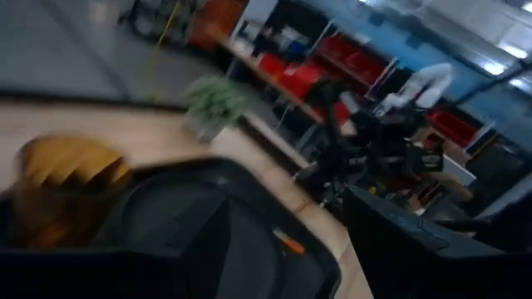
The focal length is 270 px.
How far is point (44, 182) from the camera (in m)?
0.228
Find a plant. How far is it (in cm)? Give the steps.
Location: (213, 98)
Edges: (190, 87), (242, 113)
Size in pixels = sqrt((242 - 190)^2 + (113 - 87)^2) = 58 px
Actual size: about 13.5 cm
Depth = focal length * actual size / size in pixels = 270 * 13.5 / 58 = 62.8 cm
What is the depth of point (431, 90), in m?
1.963
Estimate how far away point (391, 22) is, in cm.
411.4
